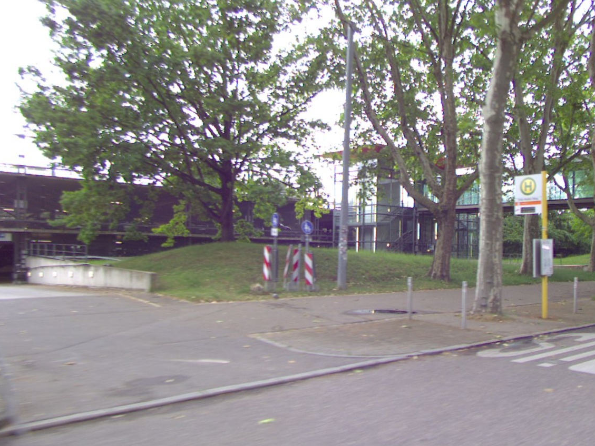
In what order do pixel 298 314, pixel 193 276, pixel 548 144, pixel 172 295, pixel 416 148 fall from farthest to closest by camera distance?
pixel 548 144, pixel 416 148, pixel 193 276, pixel 172 295, pixel 298 314

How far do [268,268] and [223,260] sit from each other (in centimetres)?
169

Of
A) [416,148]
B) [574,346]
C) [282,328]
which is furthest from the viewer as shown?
[416,148]

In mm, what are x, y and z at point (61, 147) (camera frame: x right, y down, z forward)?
(-9075, -2773, 21062)

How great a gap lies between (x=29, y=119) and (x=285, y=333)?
50.3 ft

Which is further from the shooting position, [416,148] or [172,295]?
[416,148]

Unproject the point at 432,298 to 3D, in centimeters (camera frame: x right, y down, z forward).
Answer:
(401, 217, 1523)

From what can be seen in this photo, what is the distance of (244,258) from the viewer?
20036 mm

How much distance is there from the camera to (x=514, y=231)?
52.8 meters

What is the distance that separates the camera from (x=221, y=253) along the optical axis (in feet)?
67.2

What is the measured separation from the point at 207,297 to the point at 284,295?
2.34 m

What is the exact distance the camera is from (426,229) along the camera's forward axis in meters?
51.8

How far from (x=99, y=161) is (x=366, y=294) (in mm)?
15229

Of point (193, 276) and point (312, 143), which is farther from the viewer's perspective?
point (312, 143)

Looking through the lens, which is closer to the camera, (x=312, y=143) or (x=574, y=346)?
(x=574, y=346)

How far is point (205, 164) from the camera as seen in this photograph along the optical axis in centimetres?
2328

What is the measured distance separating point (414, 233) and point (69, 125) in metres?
32.7

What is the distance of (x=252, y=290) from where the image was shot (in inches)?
611

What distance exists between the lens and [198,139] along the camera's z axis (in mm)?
21067

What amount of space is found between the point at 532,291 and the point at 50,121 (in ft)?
58.3

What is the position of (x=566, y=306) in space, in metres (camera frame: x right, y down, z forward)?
(7.54, 2.23, 14.10)

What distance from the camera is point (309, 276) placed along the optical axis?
17.0m

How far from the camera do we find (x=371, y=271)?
2128 centimetres
